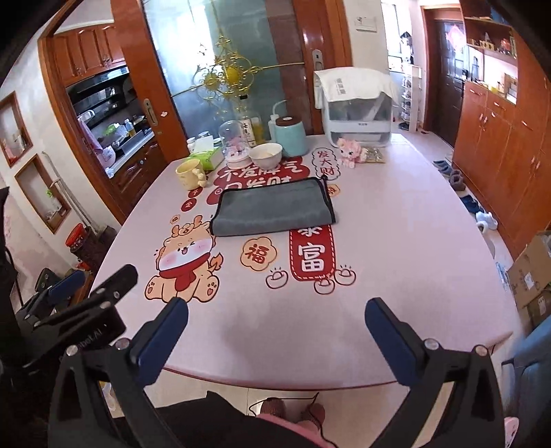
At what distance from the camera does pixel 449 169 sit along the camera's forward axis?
1.616 m

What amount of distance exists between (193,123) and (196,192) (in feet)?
1.414

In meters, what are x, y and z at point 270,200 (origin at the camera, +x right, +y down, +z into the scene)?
(-0.014, -0.095, 0.553)

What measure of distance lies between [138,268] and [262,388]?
44.4cm

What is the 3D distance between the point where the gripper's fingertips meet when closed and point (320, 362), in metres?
0.237

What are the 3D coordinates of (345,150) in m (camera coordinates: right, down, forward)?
(0.215, -0.266, 0.586)

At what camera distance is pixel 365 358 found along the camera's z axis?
0.274 m

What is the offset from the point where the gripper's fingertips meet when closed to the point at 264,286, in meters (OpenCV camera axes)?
(-0.023, 0.060, 0.269)

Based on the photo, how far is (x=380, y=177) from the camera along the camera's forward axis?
1.817 ft

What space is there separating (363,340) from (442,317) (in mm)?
164

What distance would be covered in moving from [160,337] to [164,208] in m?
0.682

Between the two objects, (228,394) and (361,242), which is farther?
(228,394)

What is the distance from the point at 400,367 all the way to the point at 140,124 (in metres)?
2.458

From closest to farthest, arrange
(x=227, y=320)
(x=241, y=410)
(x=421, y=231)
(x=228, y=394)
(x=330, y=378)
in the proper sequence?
(x=330, y=378), (x=227, y=320), (x=421, y=231), (x=241, y=410), (x=228, y=394)

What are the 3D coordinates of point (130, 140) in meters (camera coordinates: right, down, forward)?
(-1.306, -0.863, 1.400)

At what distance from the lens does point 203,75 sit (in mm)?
668

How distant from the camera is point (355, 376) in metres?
0.258

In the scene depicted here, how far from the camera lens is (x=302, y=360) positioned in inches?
11.60

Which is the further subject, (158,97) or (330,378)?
(158,97)

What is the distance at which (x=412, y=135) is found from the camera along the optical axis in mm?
2256

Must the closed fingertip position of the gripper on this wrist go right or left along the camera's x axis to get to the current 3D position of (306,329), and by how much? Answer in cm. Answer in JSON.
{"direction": "right", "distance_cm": 5.0}

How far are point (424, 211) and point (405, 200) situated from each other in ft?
0.198

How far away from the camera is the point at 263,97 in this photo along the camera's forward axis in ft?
2.432

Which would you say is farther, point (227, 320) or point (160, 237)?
point (160, 237)

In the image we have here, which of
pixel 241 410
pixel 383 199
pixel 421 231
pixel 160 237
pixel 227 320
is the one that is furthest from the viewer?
pixel 241 410

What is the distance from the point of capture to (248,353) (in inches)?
12.47

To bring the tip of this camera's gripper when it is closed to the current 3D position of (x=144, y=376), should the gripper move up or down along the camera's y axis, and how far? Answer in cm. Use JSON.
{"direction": "down", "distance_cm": 2.1}
